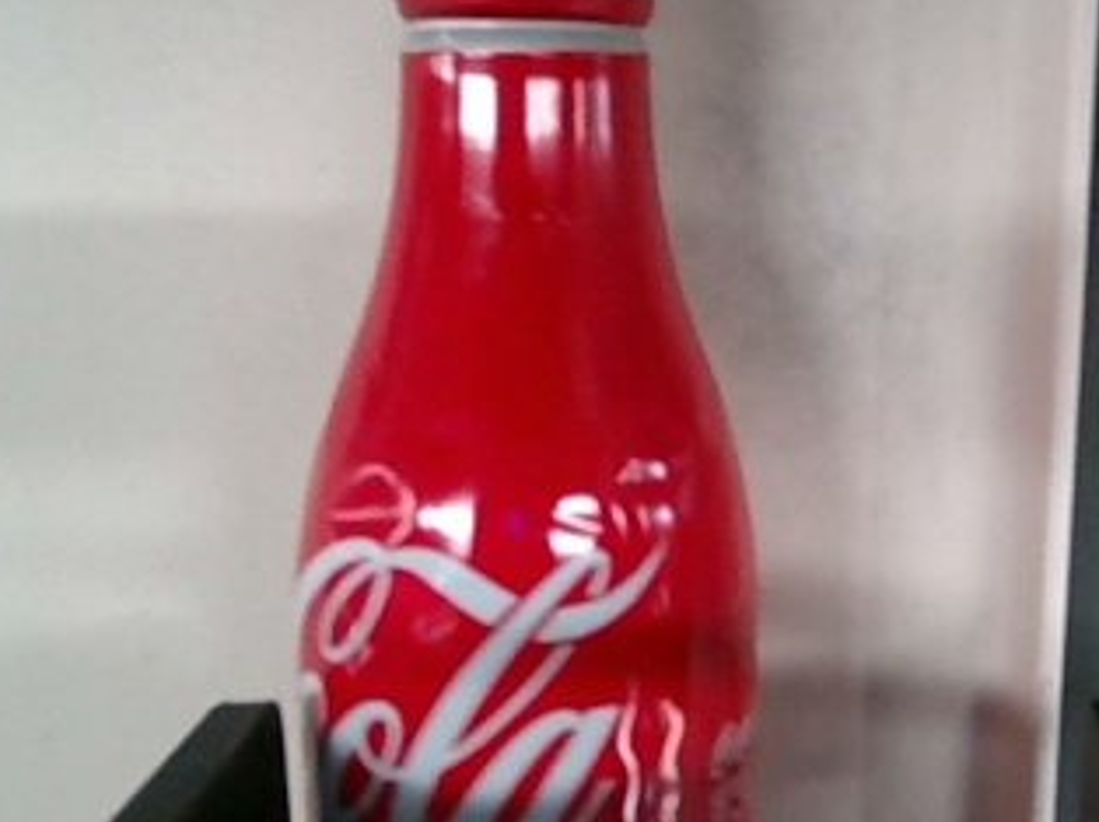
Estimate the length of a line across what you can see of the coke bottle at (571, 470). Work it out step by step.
Physical span ≈ 4.5 cm
Edge pixels: (316, 470), (736, 470)
Span in the image = 736 - 316 = 420 px
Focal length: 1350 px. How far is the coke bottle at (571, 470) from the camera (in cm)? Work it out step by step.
Depth = focal length × physical span / span in the image = 1350 × 4.5 / 420 = 14.5 cm
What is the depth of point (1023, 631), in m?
0.187
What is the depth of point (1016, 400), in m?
0.186
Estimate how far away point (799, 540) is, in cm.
18.8
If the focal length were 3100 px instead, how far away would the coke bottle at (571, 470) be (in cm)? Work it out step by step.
Depth = focal length × physical span / span in the image = 3100 × 4.5 / 420 = 33.2 cm
